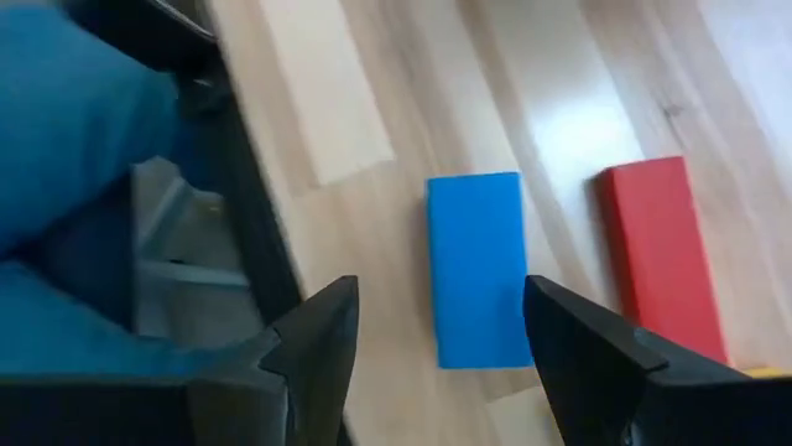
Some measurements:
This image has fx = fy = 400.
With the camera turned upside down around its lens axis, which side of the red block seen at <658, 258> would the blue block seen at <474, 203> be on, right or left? right
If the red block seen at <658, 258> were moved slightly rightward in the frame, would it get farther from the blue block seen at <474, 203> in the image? yes
